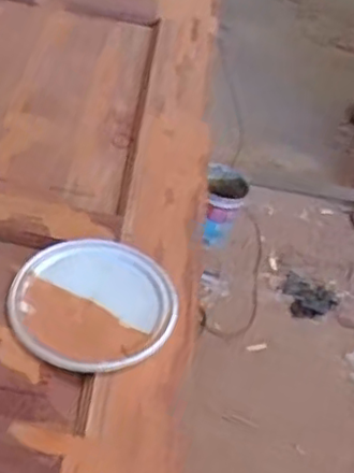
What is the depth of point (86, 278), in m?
0.740
